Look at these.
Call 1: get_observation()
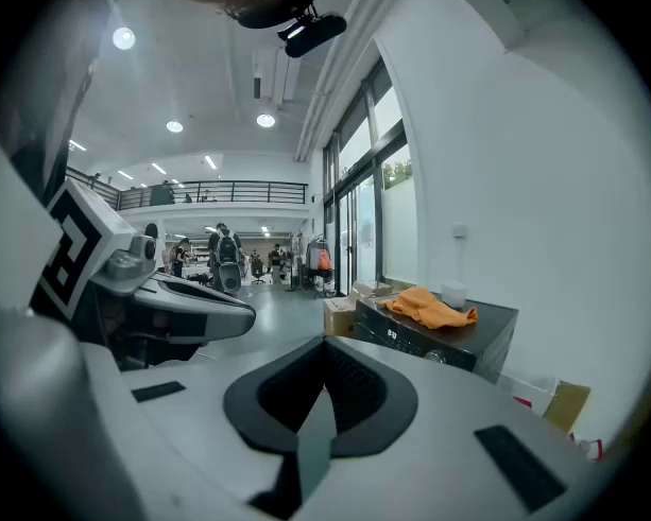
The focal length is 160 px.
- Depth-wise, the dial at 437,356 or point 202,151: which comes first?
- Pretty sure it's the dial at 437,356.
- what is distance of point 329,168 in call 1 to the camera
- About 13.7 feet.
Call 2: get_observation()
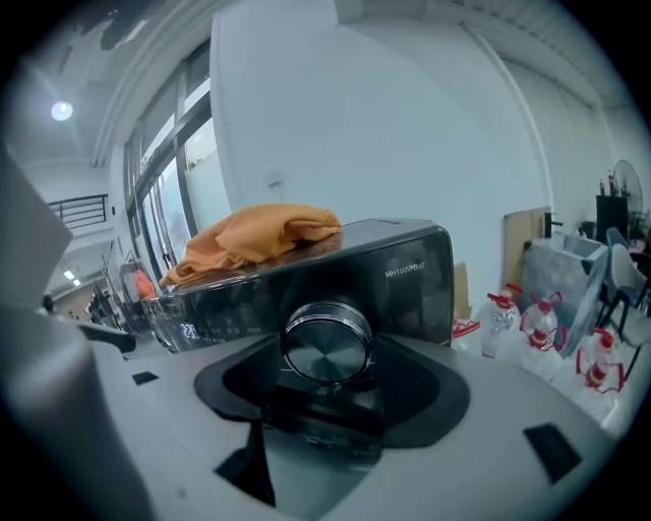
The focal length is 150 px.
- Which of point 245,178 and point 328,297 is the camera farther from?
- Point 245,178 is further away.
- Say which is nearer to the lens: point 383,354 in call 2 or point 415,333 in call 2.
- It looks like point 383,354 in call 2 is nearer.
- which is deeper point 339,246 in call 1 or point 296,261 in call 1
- Probably point 296,261 in call 1.
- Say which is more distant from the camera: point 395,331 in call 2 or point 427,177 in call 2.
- point 427,177 in call 2
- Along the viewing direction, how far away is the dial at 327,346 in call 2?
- It's 0.3 feet away.
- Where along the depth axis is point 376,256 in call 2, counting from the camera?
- Maybe 0.3 feet.
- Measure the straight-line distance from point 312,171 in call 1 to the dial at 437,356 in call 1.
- I get 16.8 feet.
